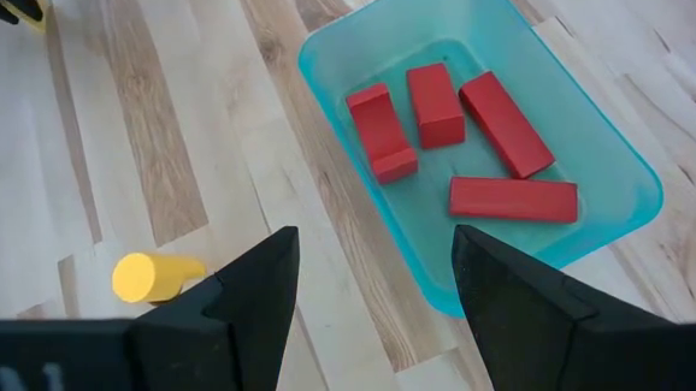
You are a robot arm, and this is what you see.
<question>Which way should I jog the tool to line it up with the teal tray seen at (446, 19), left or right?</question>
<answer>right</answer>
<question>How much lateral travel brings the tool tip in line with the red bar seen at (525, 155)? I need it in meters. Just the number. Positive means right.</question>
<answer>0.107</answer>
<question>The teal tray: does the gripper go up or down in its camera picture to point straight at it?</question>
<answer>up</answer>
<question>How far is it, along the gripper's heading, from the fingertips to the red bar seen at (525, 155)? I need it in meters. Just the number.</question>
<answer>0.141</answer>
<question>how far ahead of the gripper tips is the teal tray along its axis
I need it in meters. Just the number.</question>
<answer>0.208</answer>
